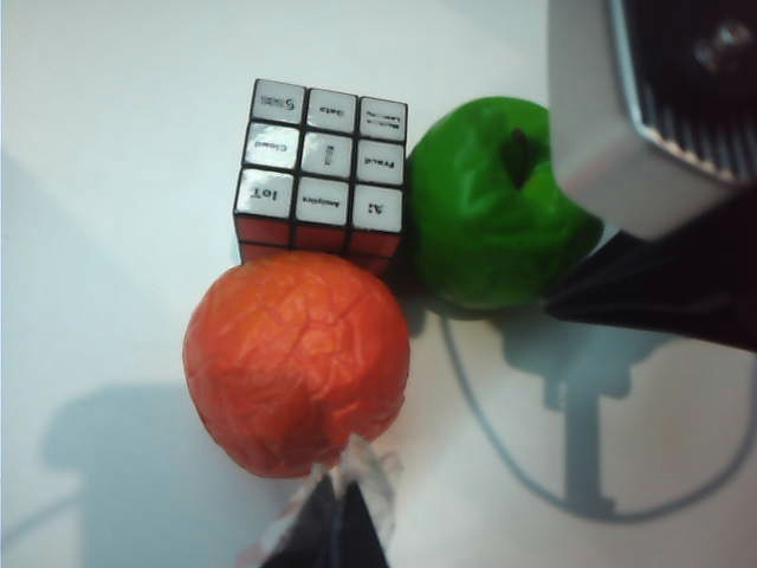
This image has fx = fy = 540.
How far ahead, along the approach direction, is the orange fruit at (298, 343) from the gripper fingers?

5.6 cm

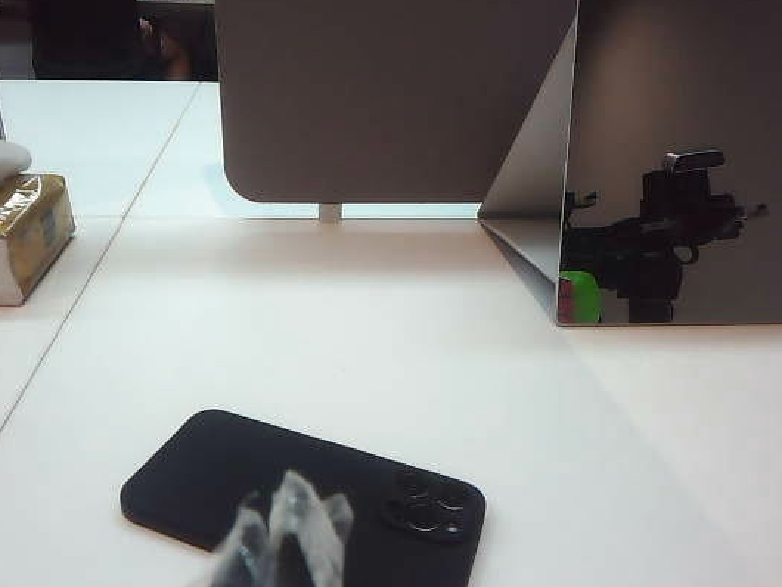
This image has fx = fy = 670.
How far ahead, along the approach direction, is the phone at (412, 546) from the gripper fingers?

13.5 cm

